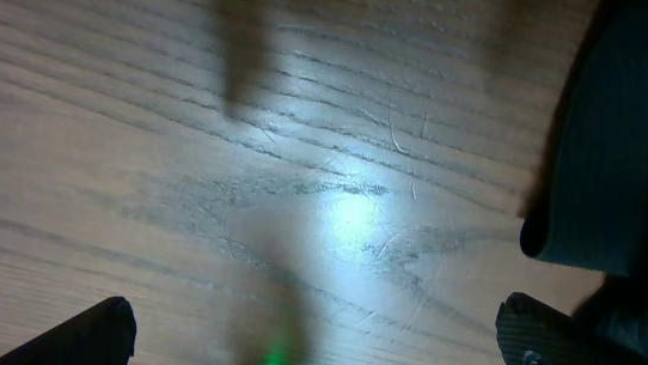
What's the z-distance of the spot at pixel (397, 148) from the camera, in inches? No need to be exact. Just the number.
5
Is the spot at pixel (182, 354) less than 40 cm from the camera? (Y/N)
Y.
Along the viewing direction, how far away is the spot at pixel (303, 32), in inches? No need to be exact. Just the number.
5
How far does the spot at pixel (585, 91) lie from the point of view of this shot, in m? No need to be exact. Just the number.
0.12
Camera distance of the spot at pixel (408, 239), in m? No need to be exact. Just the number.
0.16
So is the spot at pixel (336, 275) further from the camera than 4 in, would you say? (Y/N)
Y.
